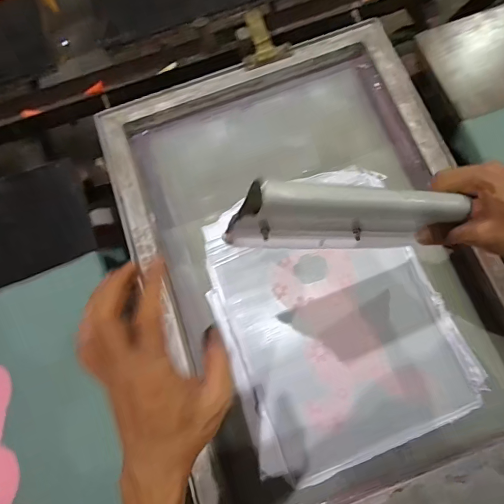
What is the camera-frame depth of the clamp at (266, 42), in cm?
58.2
